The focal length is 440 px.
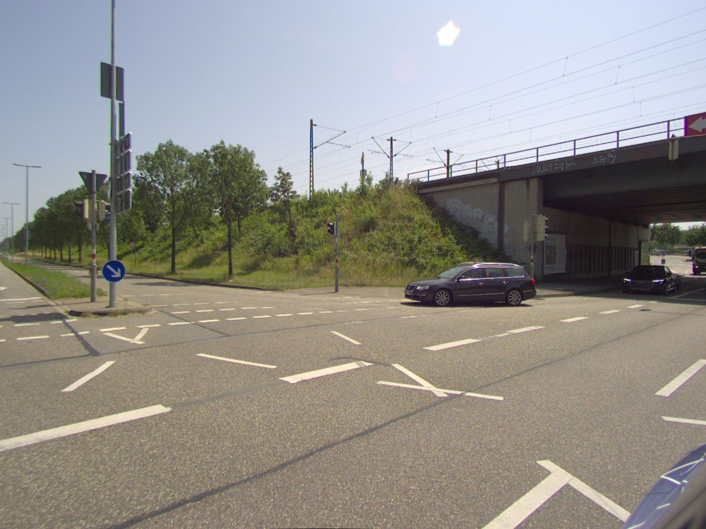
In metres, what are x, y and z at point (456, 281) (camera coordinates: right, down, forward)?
(3.55, 0.57, 15.35)

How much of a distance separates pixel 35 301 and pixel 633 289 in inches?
1063

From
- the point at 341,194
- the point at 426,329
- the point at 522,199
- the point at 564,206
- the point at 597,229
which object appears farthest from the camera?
the point at 341,194

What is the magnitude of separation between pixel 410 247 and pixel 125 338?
66.4 ft

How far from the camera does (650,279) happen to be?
22242 mm

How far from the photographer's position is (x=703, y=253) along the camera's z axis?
46988 mm

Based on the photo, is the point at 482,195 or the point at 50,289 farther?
the point at 482,195

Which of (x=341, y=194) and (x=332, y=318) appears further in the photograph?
(x=341, y=194)

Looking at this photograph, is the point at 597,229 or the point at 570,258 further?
the point at 597,229

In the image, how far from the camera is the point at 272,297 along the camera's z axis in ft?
54.8

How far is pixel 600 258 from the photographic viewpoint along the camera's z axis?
35723 millimetres

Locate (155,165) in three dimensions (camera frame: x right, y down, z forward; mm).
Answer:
(-14738, -7099, 31667)

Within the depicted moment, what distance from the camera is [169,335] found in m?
7.99

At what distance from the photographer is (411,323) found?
1021 centimetres

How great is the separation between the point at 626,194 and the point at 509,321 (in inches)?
852

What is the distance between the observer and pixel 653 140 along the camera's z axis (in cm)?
2241

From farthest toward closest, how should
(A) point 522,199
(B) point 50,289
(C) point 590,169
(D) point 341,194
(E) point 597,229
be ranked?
1. (D) point 341,194
2. (E) point 597,229
3. (A) point 522,199
4. (C) point 590,169
5. (B) point 50,289

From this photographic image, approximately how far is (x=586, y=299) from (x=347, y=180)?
2528 centimetres

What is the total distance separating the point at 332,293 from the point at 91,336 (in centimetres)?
1203

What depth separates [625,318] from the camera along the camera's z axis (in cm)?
1236

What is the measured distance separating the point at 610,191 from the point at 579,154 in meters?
3.06

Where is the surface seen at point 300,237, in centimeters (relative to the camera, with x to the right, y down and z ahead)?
(-416, -206, 3416)

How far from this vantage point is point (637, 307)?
15.0m
